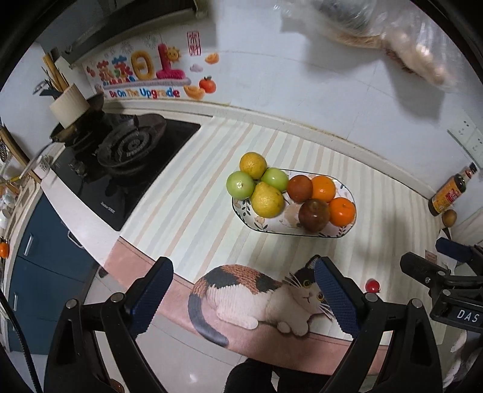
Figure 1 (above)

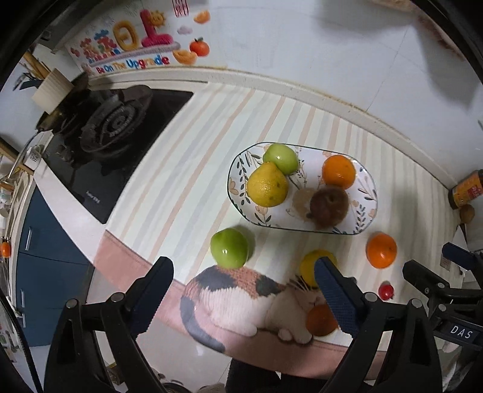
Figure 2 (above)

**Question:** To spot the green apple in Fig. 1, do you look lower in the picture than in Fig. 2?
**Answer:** no

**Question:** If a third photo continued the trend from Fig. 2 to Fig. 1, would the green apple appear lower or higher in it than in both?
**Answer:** higher

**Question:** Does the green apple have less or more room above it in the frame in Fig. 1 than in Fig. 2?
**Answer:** less

